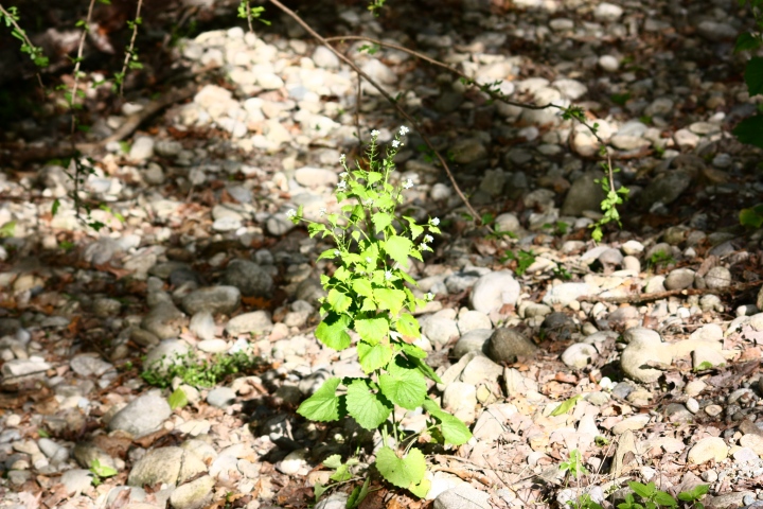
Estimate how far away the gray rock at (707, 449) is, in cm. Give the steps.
Endpoints: (687, 454), (728, 448)
Physical size: about 14.8 cm
Size in pixels = sqrt((728 - 687)^2 + (454 - 448)^2) = 41 px
Focal length: about 700 px
Distance from the camera = focal length * physical size / size in pixels = 700 * 14.8 / 41 = 252.7 cm
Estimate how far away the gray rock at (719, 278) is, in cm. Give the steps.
Endpoints: (704, 277), (731, 277)
Physical size: about 13.6 cm
Size in pixels = 731 - 704 = 27 px
Distance from the camera = focal length * physical size / size in pixels = 700 * 13.6 / 27 = 352.6 cm
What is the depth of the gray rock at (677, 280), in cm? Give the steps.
Endpoints: (664, 279), (694, 279)
Physical size: about 15.1 cm
Size in pixels = 694 - 664 = 30 px
Distance from the camera = focal length * physical size / size in pixels = 700 * 15.1 / 30 = 352.3 cm
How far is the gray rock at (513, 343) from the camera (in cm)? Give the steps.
Endpoints: (483, 348), (536, 348)
Physical size: about 25.7 cm
Size in pixels = 536 - 483 = 53 px
Distance from the camera = focal length * physical size / size in pixels = 700 * 25.7 / 53 = 339.4 cm
